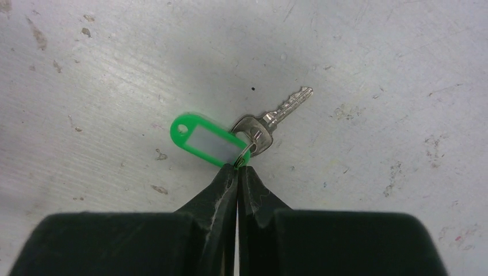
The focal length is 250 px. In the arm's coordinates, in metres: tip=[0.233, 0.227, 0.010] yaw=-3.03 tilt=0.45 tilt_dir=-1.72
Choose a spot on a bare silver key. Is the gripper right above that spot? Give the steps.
Bare silver key: at (258, 126)
Where the gripper would land: (236, 164)
Gap right in the image ~ 0.013 m
Gap up in the image ~ 0.026 m
Image right, in the arm's axes = (cos(yaw), sin(yaw)) = (cos(-3.03), sin(-3.03)) = (-0.994, -0.111)
Image up, in the arm's axes = (-sin(yaw), cos(yaw)) = (0.111, -0.994)
Move = gap right * image right + gap up * image up = 0.013 * (-0.994, -0.111) + 0.026 * (0.111, -0.994) = (-0.010, -0.027) m
Goal = tip + move = (0.233, 0.227) + (-0.010, -0.027) = (0.223, 0.200) m
Length of the move = sqrt((-0.010)**2 + (-0.027)**2) = 0.029 m
Lined up (within 0.02 m)? 0.029 >= 0.02, so no
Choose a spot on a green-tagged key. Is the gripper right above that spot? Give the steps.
Green-tagged key: at (205, 140)
Where the gripper would land: (236, 164)
Gap right in the image ~ -0.017 m
Gap up in the image ~ 0.018 m
Image right, in the arm's axes = (cos(yaw), sin(yaw)) = (cos(-3.03), sin(-3.03)) = (-0.994, -0.111)
Image up, in the arm's axes = (-sin(yaw), cos(yaw)) = (0.111, -0.994)
Move = gap right * image right + gap up * image up = -0.017 * (-0.994, -0.111) + 0.018 * (0.111, -0.994) = (0.019, -0.016) m
Goal = tip + move = (0.233, 0.227) + (0.019, -0.016) = (0.252, 0.211) m
Length of the move = sqrt(0.019**2 + (-0.016)**2) = 0.025 m
Lined up (within 0.02 m)? 0.025 >= 0.02, so no
